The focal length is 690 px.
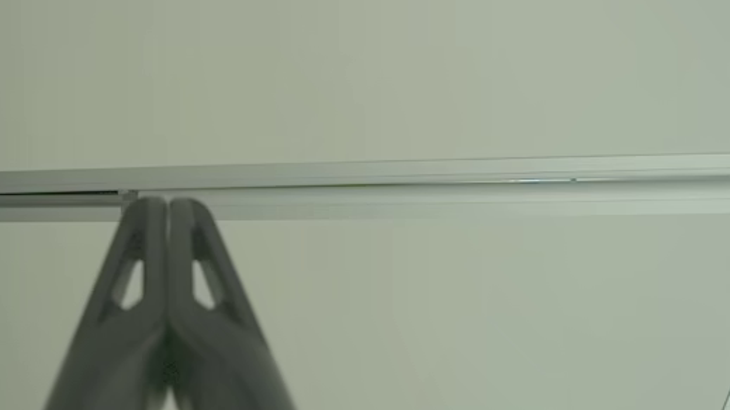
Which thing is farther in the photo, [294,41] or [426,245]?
[426,245]

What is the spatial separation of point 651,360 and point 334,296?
1.242 ft

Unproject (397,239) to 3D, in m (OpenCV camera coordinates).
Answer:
(0.031, 0.034, 0.747)

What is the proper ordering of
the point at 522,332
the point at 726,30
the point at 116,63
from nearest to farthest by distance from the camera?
the point at 116,63 → the point at 726,30 → the point at 522,332

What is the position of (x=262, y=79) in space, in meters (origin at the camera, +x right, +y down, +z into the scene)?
(-0.095, -0.121, 0.646)

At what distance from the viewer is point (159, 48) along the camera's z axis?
0.613 meters

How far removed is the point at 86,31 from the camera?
0.594m

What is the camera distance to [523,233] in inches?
30.54

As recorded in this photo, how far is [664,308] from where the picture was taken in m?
0.855

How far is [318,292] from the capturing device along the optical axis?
0.757 metres

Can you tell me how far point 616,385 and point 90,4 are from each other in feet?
2.380

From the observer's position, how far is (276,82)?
0.649 m

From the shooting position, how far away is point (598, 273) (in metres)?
0.819

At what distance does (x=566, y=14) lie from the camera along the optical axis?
0.678 m

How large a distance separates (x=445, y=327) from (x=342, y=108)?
0.284m

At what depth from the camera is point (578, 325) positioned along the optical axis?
2.770ft

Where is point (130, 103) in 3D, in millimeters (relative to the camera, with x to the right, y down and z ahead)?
(-222, -100, 631)

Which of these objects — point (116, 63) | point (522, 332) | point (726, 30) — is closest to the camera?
point (116, 63)

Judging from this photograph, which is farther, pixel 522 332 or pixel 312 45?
pixel 522 332

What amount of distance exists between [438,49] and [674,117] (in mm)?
246

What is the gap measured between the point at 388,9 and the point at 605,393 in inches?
20.97

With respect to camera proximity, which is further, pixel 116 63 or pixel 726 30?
pixel 726 30

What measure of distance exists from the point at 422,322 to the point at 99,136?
1.327 ft
